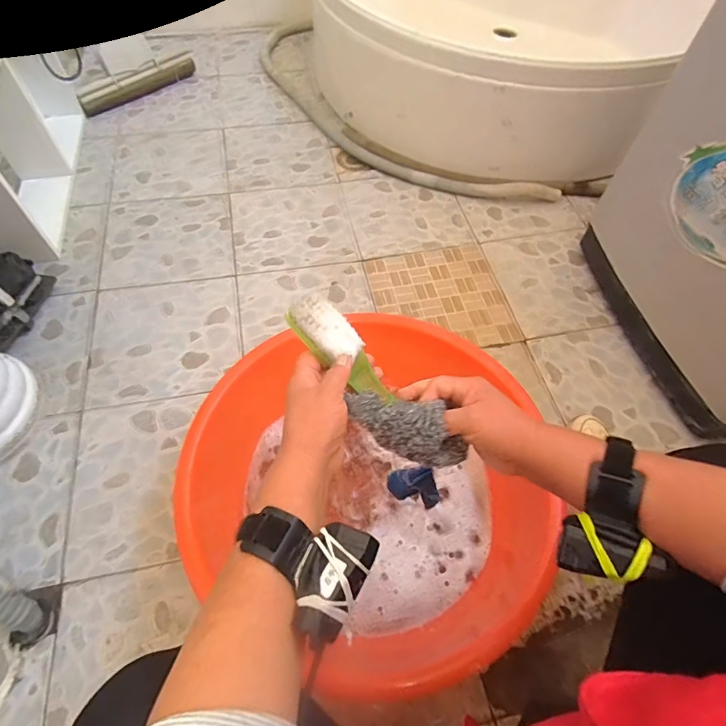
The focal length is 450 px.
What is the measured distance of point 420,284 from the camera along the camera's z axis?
1.021 meters

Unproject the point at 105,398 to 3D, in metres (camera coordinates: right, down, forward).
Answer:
(-0.482, 0.067, 0.837)

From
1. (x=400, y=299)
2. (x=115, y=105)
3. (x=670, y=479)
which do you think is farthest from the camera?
(x=115, y=105)

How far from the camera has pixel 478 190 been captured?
1189 millimetres

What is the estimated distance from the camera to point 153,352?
34.33 inches

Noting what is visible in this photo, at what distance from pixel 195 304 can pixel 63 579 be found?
1.759ft

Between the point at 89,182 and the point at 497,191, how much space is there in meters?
1.047

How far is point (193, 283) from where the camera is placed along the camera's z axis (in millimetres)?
978

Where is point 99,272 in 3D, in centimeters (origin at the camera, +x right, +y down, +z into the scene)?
(-56.8, -19.5, 96.2)

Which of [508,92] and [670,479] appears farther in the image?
[508,92]

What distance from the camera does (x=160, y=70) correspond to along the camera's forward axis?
134.2 cm

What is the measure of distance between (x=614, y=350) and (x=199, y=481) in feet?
2.755

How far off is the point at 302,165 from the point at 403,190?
0.977 ft

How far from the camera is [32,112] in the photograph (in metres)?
1.002

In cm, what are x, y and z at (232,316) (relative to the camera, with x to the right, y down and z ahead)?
(-27.6, -9.9, 94.8)

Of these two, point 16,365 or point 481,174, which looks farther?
point 481,174

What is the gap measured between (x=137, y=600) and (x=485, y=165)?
123.9 cm

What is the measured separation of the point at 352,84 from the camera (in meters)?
1.230

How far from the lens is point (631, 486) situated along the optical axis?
323 millimetres

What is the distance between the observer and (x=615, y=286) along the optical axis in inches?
38.53

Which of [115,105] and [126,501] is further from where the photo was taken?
[115,105]

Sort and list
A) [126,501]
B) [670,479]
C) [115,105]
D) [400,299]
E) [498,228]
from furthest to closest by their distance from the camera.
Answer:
[115,105], [498,228], [400,299], [126,501], [670,479]

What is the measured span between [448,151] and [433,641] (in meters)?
1.150
